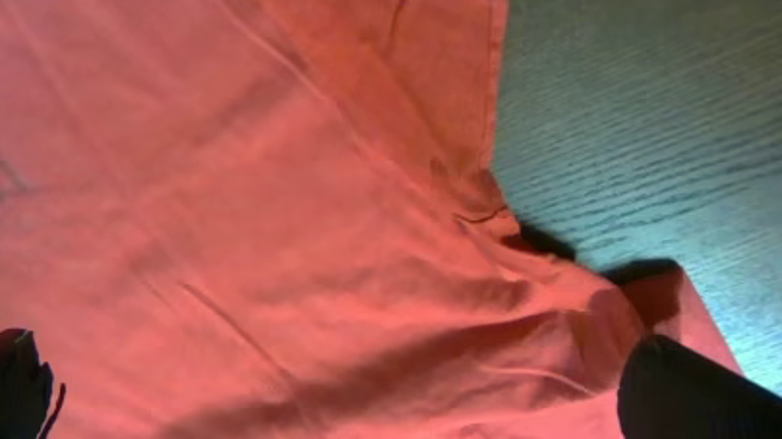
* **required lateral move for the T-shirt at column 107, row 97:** left
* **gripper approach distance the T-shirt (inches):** 7.4
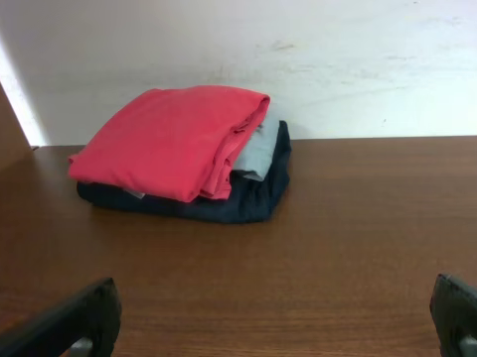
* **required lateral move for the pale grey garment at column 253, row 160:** left
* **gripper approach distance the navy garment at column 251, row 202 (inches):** 10.7
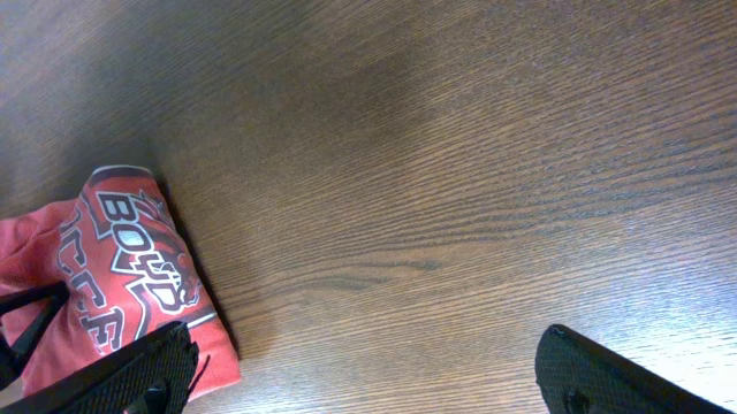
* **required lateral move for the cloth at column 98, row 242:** left
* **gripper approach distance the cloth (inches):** 6.6
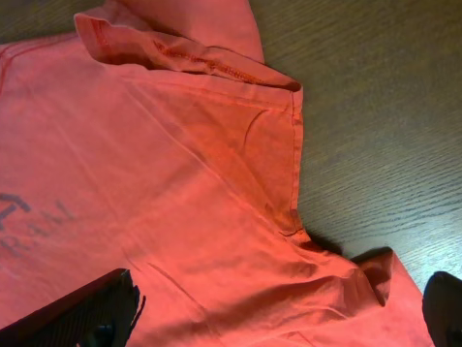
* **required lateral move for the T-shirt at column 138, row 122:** left
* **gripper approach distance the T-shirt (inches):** 7.6
